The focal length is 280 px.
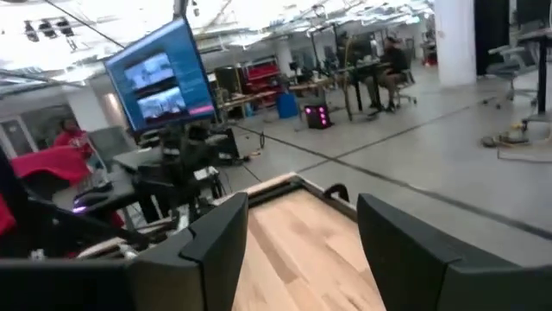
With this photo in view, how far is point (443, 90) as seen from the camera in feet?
20.688

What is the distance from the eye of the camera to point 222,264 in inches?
2.90

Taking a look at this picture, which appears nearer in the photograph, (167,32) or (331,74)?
(167,32)

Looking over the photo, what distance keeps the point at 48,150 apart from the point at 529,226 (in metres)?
2.944

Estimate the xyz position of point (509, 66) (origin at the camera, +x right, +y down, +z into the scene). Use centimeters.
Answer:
(353.9, -136.0, 419.6)

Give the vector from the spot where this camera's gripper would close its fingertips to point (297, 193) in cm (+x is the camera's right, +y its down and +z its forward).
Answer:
(6.0, 10.2, 79.5)

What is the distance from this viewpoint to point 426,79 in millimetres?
6546

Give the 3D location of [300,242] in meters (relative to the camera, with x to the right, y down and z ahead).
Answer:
(0.057, 0.199, 0.650)

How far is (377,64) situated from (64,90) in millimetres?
5594

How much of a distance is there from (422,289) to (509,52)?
557.6 cm

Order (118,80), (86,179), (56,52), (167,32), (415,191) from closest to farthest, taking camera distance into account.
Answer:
(167,32) → (86,179) → (118,80) → (415,191) → (56,52)

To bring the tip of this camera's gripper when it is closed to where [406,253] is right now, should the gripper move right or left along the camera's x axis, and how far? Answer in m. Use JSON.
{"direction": "right", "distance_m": 0.023}

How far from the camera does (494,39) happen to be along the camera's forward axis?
18.689 feet

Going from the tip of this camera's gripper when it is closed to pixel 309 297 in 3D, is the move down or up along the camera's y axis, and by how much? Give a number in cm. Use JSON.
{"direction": "down", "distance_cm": 22.9}

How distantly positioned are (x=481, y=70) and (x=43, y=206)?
7.494 meters

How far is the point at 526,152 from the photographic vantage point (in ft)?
8.978

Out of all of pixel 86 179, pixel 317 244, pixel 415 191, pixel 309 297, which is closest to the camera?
pixel 309 297

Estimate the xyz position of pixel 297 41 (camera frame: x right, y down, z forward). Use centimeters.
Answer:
(47.0, -248.2, 598.6)

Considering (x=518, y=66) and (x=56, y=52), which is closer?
(x=518, y=66)

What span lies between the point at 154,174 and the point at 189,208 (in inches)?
6.75

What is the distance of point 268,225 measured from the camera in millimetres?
756

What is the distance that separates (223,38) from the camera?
18.477 feet

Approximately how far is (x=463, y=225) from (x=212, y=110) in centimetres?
185.0

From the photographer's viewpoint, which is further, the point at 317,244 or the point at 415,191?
the point at 415,191

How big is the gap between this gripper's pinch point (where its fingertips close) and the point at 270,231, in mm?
641

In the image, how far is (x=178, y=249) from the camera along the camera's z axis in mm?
64

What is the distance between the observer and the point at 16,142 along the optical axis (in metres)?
4.753
